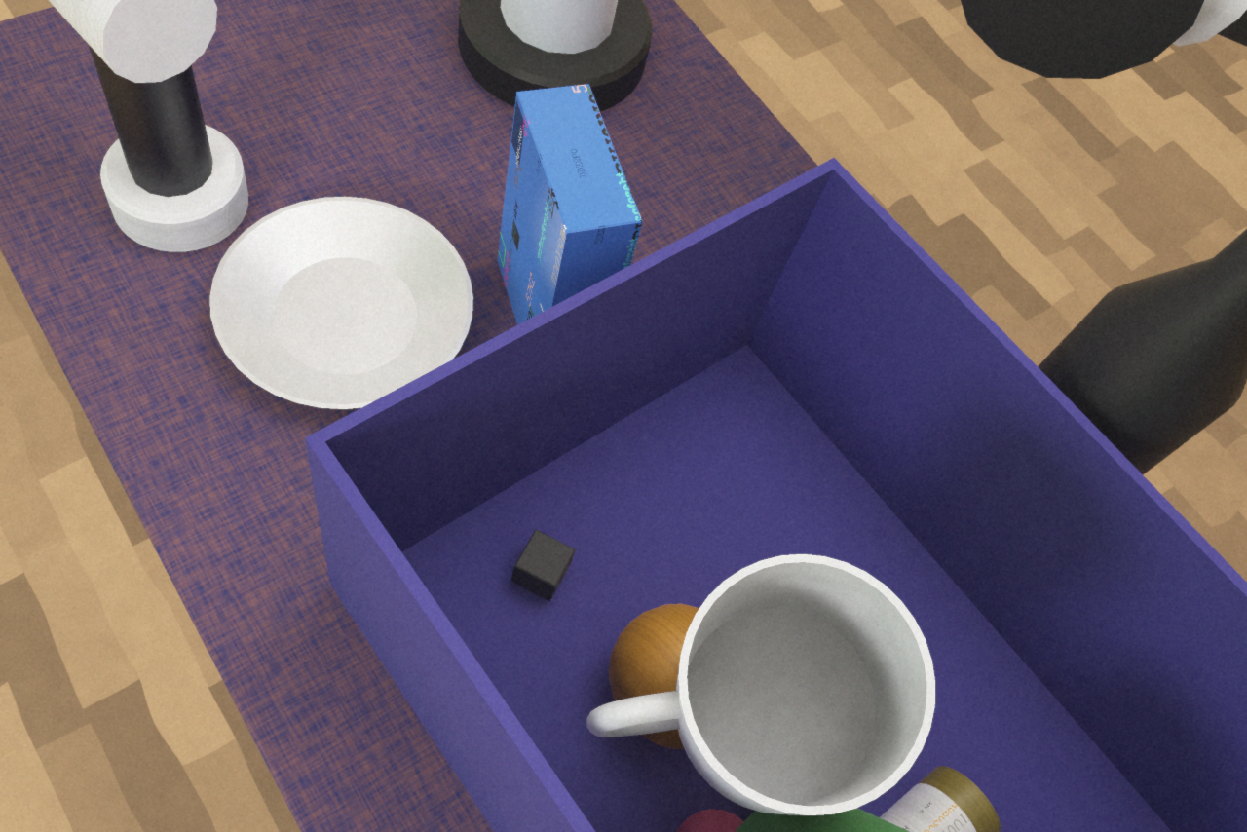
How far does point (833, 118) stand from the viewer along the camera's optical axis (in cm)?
184.4

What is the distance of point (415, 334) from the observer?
667 mm

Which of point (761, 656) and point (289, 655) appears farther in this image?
point (289, 655)

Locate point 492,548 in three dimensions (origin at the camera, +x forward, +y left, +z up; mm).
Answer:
(613, 72, -73)

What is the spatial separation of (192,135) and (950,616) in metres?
0.508

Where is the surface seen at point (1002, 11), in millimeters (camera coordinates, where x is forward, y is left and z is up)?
(501, -171, 182)

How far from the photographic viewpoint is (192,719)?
1.227 m

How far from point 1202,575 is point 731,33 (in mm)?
1582

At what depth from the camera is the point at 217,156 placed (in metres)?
0.669

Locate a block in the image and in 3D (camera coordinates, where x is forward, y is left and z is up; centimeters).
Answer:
(543, 565), at (58.7, 4.2, -7.9)

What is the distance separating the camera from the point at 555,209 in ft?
1.812

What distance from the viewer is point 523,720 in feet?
1.872

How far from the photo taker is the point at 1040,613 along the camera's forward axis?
600mm

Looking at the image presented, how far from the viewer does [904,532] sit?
66.1cm

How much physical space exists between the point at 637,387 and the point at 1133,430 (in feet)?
0.851

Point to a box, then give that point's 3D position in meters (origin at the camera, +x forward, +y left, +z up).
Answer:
(562, 202), at (0.550, 0.030, 0.106)

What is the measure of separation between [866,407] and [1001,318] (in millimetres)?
1158

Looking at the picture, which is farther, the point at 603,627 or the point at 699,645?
the point at 603,627

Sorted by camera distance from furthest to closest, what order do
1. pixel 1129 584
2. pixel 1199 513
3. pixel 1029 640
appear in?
1. pixel 1199 513
2. pixel 1029 640
3. pixel 1129 584
